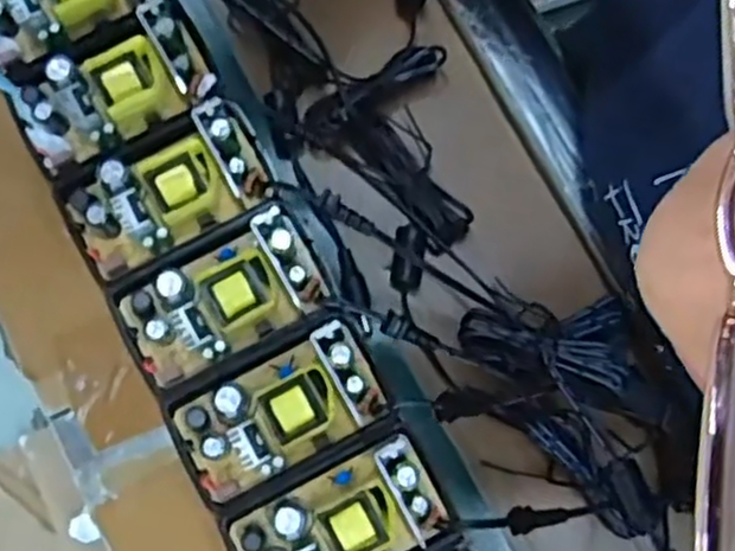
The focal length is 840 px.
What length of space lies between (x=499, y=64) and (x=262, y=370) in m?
0.185

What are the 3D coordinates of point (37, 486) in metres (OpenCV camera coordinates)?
(-0.146, 0.094, 0.369)

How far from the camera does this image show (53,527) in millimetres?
364

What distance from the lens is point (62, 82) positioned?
328 mm

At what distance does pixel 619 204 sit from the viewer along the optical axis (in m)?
0.340

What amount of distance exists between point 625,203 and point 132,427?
0.216 meters

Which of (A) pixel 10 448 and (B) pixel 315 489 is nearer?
(B) pixel 315 489

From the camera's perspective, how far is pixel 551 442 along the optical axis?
1.153 feet

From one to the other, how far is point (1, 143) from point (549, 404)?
0.831ft

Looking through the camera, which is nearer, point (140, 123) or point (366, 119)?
point (140, 123)

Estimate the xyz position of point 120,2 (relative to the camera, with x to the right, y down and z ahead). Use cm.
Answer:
(-10.3, -11.4, 34.9)

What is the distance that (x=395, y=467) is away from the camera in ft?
0.992

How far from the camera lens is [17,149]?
343 millimetres

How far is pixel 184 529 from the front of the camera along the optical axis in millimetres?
322

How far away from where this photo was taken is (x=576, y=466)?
0.352 meters

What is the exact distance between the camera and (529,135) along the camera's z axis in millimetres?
397

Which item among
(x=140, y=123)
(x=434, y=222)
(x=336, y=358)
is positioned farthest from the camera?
(x=434, y=222)

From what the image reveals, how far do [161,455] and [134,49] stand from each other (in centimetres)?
16.2

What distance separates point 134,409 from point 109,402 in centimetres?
1.0

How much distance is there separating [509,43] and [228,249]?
16.9 centimetres

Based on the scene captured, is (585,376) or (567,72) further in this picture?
(567,72)

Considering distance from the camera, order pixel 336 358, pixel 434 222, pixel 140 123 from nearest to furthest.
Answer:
pixel 336 358 → pixel 140 123 → pixel 434 222

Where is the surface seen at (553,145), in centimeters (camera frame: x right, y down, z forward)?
(8.7, -6.1, 39.2)
